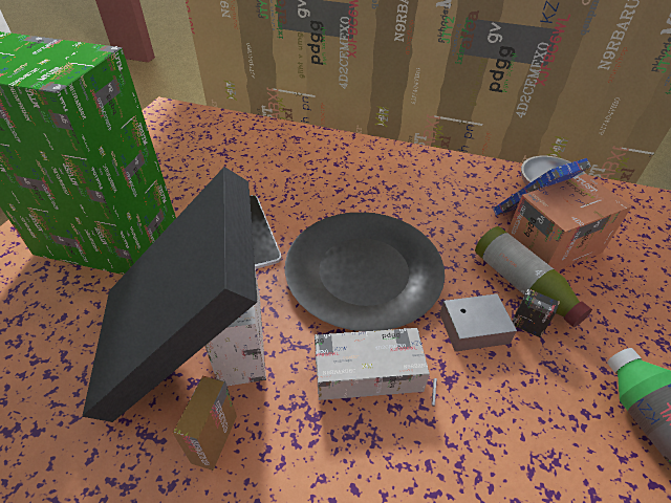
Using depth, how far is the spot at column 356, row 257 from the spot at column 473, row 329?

About 7 in

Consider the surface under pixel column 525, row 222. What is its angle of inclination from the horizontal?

About 90 deg

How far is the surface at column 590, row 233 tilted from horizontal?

About 90 deg

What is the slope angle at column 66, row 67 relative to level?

About 0 deg

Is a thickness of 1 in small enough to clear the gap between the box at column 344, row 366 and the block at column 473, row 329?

Yep

